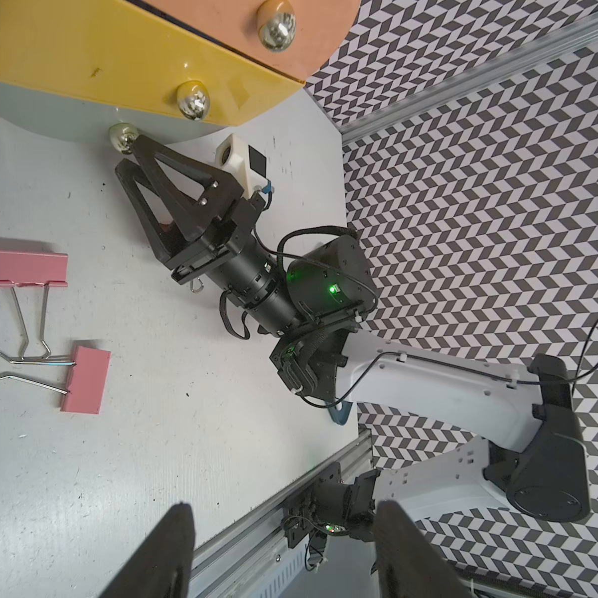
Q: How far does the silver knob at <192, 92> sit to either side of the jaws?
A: Left: 5.0 cm
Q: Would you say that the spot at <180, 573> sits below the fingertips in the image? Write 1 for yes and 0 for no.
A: 1
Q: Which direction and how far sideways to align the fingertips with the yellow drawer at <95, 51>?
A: Left: 8.7 cm
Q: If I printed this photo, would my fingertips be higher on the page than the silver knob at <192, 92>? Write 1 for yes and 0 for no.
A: 0
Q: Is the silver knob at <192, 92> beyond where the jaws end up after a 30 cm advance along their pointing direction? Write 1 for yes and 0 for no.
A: 0
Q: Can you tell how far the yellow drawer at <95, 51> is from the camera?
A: 16.8 cm
